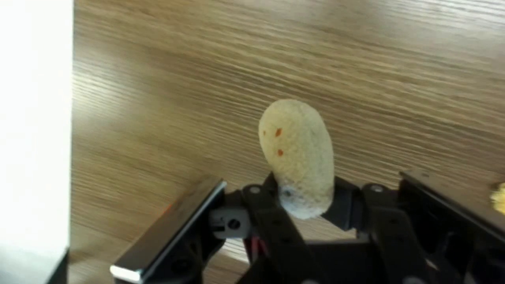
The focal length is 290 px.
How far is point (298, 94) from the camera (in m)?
0.229
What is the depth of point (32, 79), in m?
0.281
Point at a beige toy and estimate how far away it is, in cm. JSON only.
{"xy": [295, 140], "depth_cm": 13.6}
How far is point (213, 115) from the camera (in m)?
0.250
